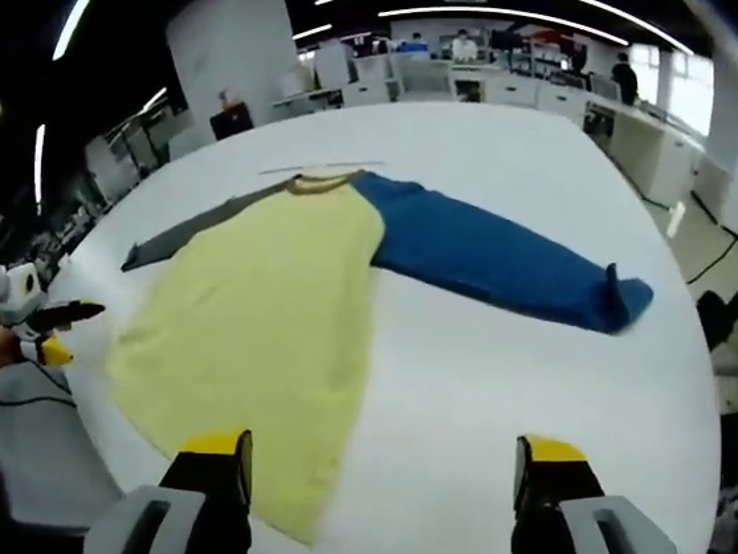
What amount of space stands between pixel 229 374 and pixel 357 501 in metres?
0.15

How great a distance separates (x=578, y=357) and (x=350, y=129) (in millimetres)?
695

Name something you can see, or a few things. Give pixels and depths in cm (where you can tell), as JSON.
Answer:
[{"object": "blue sleeve", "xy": [494, 260], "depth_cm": 24.6}, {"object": "grey sleeve", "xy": [190, 235]}]

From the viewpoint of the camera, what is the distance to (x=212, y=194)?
554 millimetres

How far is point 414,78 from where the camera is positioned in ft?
6.00

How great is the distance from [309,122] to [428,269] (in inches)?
33.06

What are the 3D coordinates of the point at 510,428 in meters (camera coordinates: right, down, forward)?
(0.091, 0.096, 0.145)

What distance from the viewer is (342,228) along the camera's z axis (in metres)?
0.32

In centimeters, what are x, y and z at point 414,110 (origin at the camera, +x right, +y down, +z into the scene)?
(12.6, -48.9, 71.0)

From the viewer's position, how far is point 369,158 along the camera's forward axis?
1.554 ft

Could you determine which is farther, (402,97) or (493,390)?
(402,97)

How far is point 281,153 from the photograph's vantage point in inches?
24.94

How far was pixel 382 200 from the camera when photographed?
0.35m

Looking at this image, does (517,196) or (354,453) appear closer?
(354,453)

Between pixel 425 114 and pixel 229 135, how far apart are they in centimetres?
251.8

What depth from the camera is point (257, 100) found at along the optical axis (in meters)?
2.39

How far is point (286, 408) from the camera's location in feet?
0.60

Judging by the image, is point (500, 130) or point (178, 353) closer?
point (178, 353)
